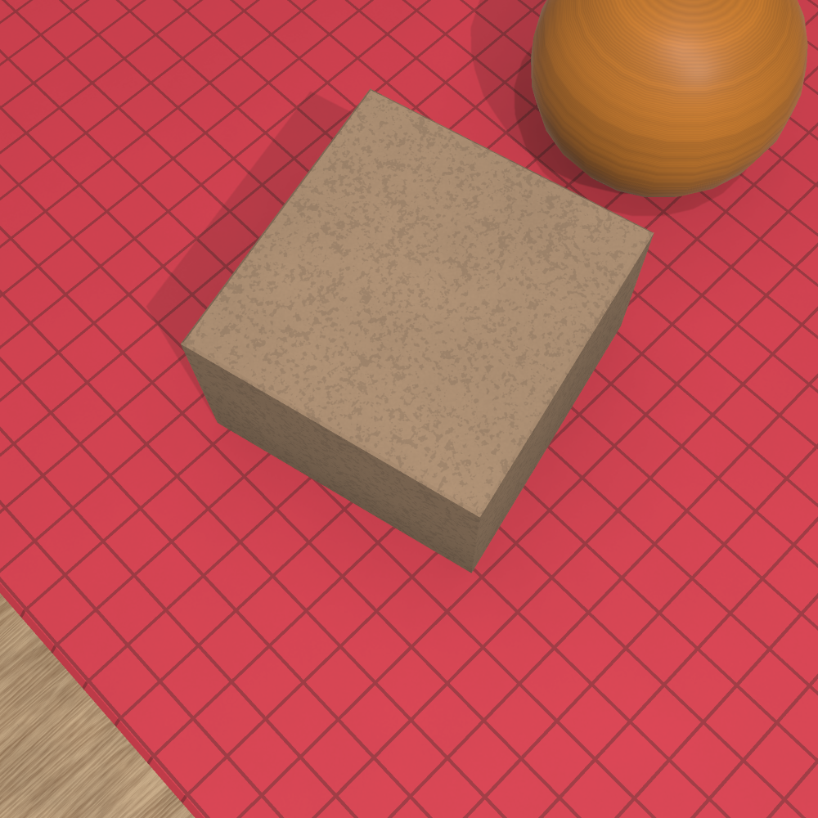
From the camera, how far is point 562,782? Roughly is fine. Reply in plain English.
It's roughly 0.32 metres from the lens.
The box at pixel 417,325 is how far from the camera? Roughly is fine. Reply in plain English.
Roughly 0.31 metres.
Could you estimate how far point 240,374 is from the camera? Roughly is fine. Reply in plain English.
Approximately 0.30 metres.
